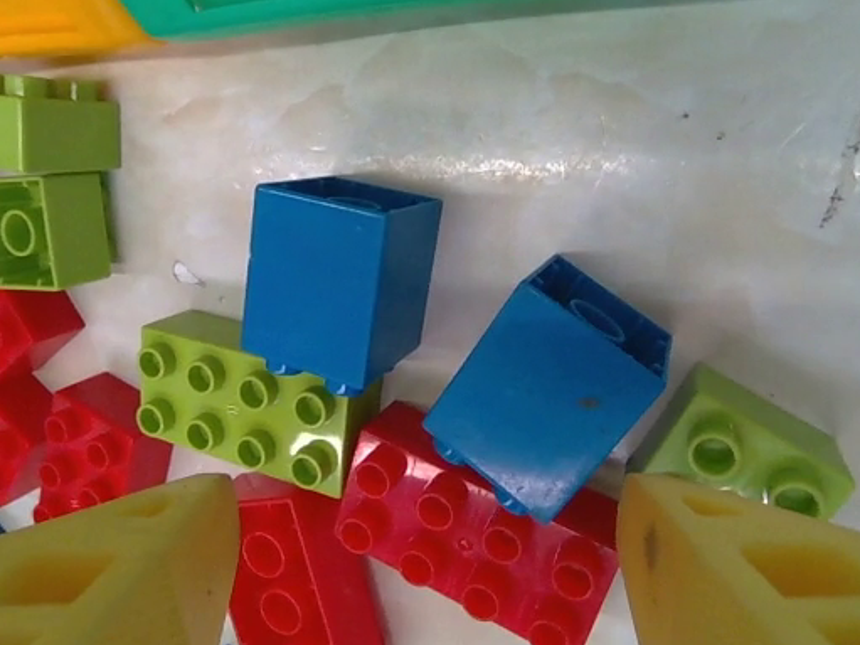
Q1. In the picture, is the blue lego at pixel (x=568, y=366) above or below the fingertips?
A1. above

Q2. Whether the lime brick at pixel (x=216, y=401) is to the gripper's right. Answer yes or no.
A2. no

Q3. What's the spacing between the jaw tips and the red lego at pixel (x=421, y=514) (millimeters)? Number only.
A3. 62

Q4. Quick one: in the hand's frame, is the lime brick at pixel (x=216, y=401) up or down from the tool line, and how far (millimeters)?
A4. 36 down

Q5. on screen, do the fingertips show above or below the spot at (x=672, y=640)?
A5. above

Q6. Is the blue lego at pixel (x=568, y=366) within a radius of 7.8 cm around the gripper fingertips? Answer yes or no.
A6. yes

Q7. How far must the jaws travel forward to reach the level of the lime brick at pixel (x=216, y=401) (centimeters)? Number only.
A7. 7.0

